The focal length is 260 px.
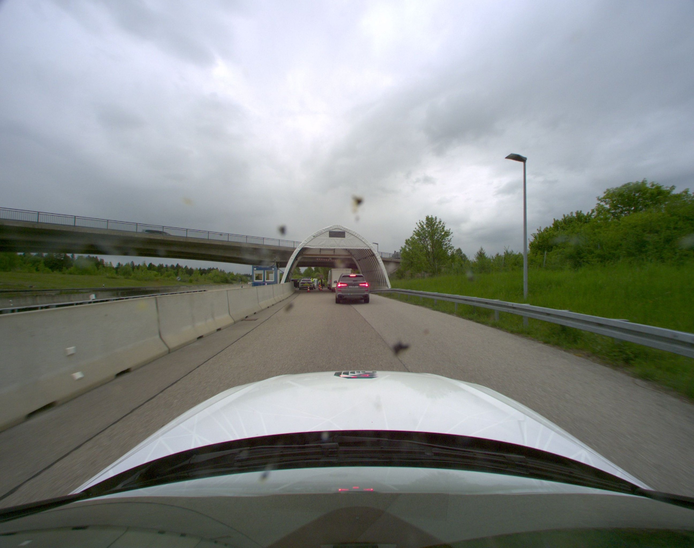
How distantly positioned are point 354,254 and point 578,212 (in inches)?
913

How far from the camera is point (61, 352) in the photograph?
3407 millimetres

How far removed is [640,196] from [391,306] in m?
21.2

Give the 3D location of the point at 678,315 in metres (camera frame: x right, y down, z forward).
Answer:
(6.99, 0.90, 5.56)

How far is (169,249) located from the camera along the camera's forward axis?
111ft

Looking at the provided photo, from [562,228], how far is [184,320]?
91.0ft

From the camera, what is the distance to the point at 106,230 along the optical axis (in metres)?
28.8

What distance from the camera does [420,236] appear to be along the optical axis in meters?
41.1

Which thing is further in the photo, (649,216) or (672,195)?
(672,195)

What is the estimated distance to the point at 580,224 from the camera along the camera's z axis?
66.2ft

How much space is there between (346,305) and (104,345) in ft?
33.8

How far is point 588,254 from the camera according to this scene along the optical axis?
14146 mm

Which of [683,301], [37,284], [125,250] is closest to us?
[683,301]

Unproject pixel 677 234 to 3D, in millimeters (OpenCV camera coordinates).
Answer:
(14288, -1637, 11392)

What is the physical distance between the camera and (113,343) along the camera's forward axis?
4.19m

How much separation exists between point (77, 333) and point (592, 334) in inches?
356

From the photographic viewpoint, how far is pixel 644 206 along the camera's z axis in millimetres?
18045

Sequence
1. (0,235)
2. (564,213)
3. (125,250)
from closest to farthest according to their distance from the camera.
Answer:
(564,213)
(0,235)
(125,250)

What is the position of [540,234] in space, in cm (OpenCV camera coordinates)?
(1624, -320, 2240)

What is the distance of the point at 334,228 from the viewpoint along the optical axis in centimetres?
2551

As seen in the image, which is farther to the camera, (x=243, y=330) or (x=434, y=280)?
(x=434, y=280)

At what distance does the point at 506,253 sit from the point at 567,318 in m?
22.0

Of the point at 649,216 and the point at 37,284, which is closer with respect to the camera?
the point at 649,216
